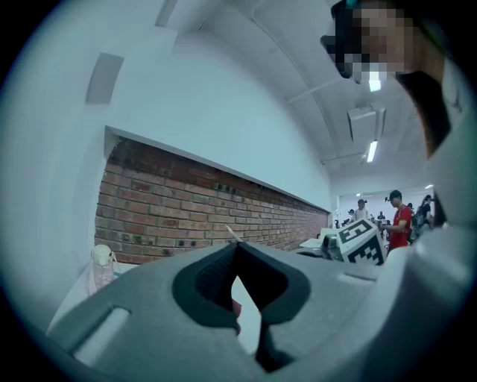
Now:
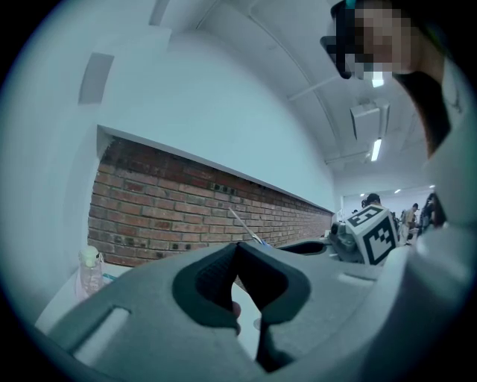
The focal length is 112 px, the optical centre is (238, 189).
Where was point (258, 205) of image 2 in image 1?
[257, 204]
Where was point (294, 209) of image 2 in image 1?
[291, 208]
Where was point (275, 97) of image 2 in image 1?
[274, 99]
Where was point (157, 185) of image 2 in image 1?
[164, 185]
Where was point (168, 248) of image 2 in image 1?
[174, 245]
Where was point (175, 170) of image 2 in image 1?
[181, 171]
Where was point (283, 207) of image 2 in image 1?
[281, 205]
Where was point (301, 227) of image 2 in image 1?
[298, 225]
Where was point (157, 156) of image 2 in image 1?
[164, 157]
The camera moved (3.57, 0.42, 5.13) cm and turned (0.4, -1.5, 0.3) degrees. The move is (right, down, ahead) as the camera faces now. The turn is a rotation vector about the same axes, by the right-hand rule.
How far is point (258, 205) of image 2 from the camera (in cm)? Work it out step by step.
In image 1: (257, 204)
Lens distortion: small
Without the rotation = (257, 204) rotated by (-0.4, 1.5, -0.3) degrees = (260, 205)
Parallax in x = 260 - 258 = 2 px, too small to triangulate
Depth ~ 104.2 cm
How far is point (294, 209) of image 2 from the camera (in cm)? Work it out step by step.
In image 1: (291, 208)
Lens distortion: small
Without the rotation = (291, 208) rotated by (-0.4, 1.5, -0.3) degrees = (295, 209)
Parallax in x = 295 - 294 = 1 px, too small to triangulate
Depth ~ 151.4 cm
